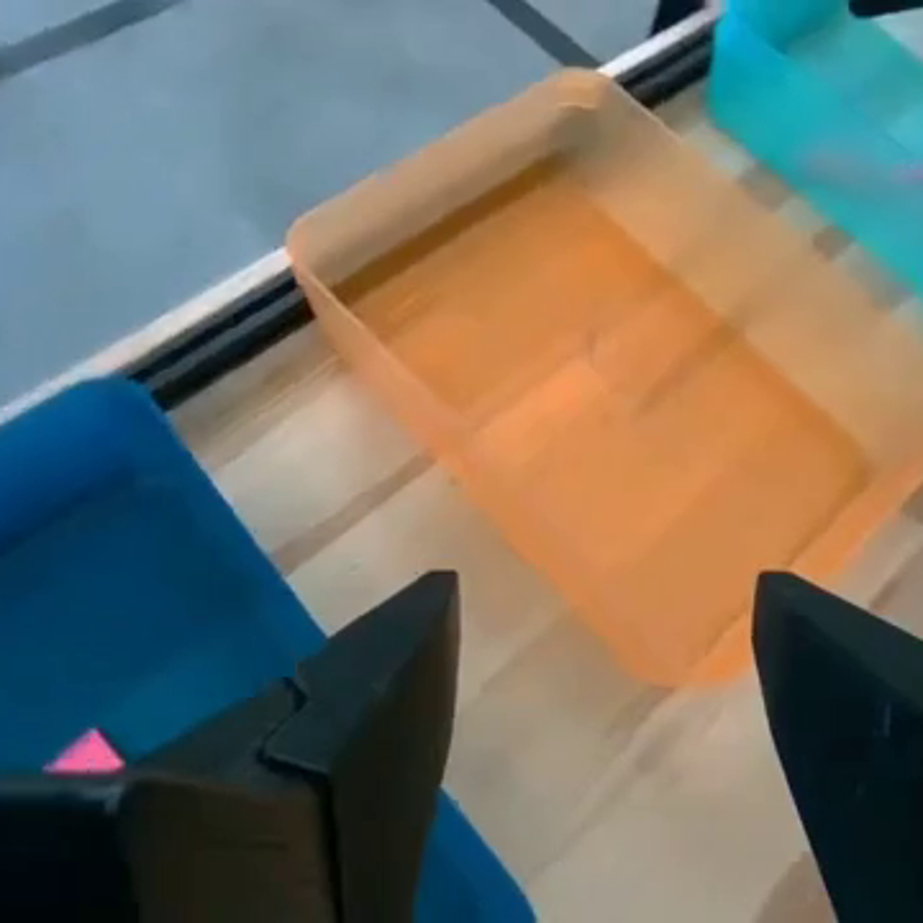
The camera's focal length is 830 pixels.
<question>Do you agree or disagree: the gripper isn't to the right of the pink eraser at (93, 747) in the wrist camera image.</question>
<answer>Disagree</answer>
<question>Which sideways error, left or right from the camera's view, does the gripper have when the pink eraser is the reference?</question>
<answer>Right</answer>
